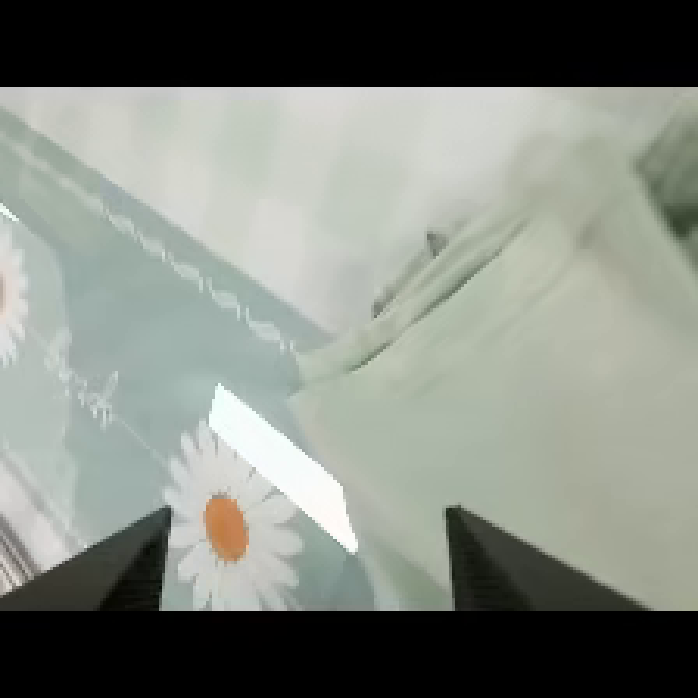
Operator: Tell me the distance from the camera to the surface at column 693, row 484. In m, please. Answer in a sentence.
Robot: The surface at column 693, row 484 sits 0.228 m from the camera.
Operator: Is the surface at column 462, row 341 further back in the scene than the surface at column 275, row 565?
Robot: nope
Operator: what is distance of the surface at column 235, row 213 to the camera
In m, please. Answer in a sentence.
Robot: From the lens, the surface at column 235, row 213 is about 0.375 m away.
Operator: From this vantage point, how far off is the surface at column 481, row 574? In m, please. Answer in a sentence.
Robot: In this image, the depth of the surface at column 481, row 574 is roughly 0.168 m.
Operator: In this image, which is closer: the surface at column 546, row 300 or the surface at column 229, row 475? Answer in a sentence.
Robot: Between the surface at column 229, row 475 and the surface at column 546, row 300, the nearer to the camera turns out to be the surface at column 546, row 300.
